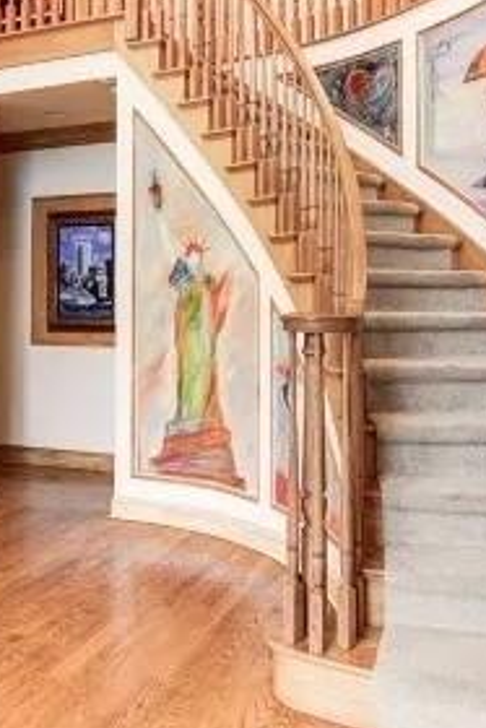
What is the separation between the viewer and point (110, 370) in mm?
6811

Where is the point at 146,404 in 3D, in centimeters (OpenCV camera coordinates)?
(-61, 23, 526)

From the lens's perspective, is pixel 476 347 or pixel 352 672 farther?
pixel 476 347

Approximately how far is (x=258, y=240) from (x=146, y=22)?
67.8 inches

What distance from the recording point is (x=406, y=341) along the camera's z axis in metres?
4.30

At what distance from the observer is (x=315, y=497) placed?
3096 mm

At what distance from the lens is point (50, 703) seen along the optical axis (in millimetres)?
3025

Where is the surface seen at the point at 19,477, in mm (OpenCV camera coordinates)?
(-1781, 873, 6641)

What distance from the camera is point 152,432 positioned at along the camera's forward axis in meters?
5.27

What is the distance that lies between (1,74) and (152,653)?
12.9 ft

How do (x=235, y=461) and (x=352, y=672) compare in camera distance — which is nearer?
(x=352, y=672)

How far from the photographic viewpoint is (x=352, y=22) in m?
5.51

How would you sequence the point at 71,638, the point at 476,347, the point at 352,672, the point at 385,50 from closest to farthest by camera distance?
the point at 352,672 < the point at 71,638 < the point at 476,347 < the point at 385,50

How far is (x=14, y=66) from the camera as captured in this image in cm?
538

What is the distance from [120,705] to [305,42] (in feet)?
14.7

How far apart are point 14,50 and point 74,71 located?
54 centimetres

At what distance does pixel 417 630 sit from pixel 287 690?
49 centimetres

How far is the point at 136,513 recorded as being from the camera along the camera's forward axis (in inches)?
209

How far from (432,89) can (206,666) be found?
3.49 m

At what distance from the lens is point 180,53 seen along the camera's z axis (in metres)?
4.96

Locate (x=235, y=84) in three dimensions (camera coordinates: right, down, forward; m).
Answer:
(-0.04, -1.66, 4.73)

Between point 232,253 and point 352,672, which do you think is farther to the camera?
point 232,253

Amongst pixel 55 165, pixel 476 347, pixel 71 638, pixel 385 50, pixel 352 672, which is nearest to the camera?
pixel 352 672
